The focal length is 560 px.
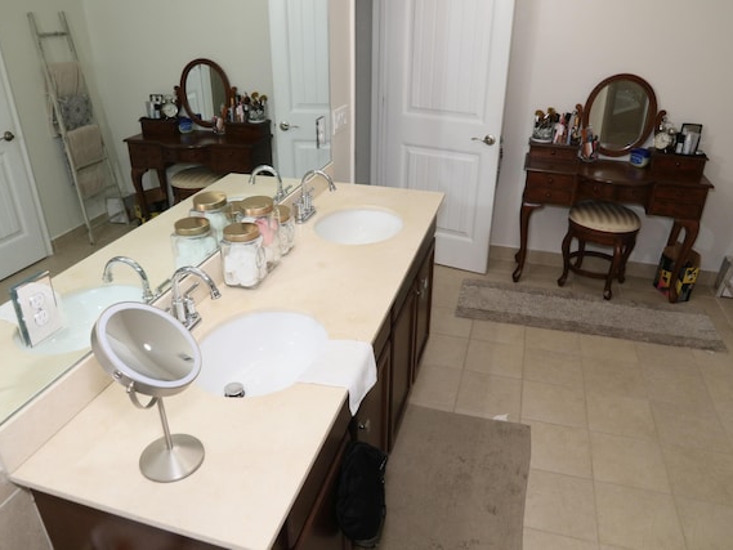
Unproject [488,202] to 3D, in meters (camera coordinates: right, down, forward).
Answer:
(0.75, -0.44, 3.45)

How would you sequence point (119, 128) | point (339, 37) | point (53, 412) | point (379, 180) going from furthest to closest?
point (379, 180)
point (339, 37)
point (119, 128)
point (53, 412)

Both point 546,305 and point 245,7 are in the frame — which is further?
point 546,305

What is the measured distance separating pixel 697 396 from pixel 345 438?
78.3 inches

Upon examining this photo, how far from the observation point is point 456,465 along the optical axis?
2.19 m

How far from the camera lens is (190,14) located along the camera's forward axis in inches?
59.1

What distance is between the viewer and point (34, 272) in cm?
112

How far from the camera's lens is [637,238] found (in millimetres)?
3584

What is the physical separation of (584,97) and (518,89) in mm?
385

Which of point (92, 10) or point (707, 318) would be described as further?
point (707, 318)

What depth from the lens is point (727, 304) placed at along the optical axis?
11.1 feet

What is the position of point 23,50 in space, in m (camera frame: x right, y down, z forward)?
(-0.63, -0.42, 1.04)

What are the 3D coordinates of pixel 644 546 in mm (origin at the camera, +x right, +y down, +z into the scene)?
(935, 913, 1882)

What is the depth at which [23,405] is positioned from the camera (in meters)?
1.07

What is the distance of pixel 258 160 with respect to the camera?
195 centimetres

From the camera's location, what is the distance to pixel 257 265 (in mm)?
1663

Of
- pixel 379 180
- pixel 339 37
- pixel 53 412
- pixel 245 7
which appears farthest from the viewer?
pixel 379 180

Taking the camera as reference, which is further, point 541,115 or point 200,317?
point 541,115

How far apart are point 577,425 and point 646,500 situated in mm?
419

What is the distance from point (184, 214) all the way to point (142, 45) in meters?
0.47

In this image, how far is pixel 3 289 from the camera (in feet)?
3.47

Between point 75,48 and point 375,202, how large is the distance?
1.42 meters

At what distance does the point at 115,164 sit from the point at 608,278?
2.86 metres
